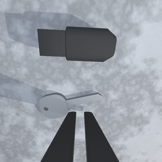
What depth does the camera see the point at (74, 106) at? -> Roughly 8.6 cm
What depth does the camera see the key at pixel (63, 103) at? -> Roughly 8.0 cm
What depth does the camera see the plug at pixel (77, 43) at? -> Roughly 5.2 cm
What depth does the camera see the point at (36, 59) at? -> Roughly 7.1 cm
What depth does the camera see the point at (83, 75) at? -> Roughly 7.6 cm
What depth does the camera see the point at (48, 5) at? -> Roughly 6.0 cm
